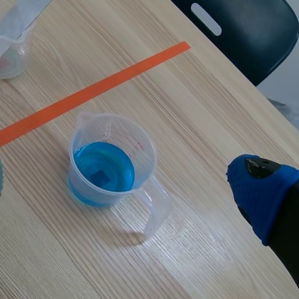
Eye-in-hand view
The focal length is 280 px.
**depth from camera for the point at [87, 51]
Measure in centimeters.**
Close to 45.5 cm.

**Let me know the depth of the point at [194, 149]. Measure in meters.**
Around 0.449 m.

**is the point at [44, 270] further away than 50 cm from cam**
no

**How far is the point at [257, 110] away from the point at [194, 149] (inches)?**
approx 7.4 in

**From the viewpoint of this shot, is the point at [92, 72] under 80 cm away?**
yes

